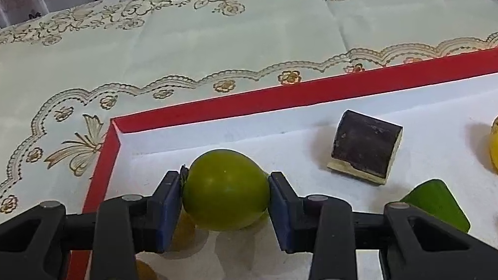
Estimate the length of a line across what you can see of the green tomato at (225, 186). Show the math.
True size ~ 3.1 cm
Edge pixels: (225, 149), (225, 230)
Apparent size = 230 - 149 = 81 px
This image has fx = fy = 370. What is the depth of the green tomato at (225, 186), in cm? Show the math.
Depth = focal length * true size / apparent size = 370 * 3.1 / 81 = 14.2 cm
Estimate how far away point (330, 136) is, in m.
0.23
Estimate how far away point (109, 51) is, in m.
0.39
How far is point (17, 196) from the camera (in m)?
0.25
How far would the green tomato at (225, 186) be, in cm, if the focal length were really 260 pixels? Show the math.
Depth = focal length * true size / apparent size = 260 * 3.1 / 81 = 10.0 cm
